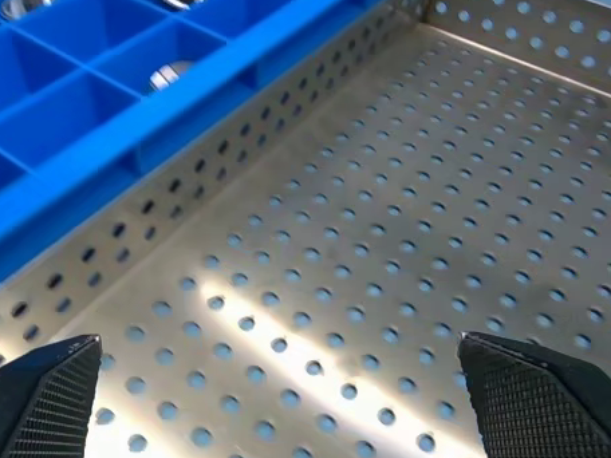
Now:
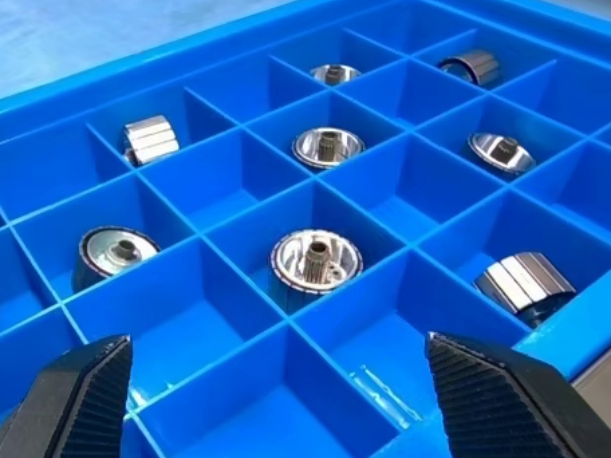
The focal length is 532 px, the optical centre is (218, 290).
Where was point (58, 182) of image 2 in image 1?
out of view
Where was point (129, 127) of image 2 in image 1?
out of view
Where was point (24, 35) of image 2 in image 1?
out of view
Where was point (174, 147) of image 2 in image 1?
out of view
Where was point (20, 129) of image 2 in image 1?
out of view
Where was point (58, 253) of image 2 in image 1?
out of view
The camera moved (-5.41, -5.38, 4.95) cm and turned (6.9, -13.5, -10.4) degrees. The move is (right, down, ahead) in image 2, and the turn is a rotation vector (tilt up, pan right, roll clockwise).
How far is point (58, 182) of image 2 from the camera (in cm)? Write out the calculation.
Match in image 1: out of view, so can't triangulate
Estimated depth ≈ 24.9 cm
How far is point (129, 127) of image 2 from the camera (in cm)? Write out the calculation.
Match in image 1: out of view, so can't triangulate
Estimated depth ≈ 24.0 cm
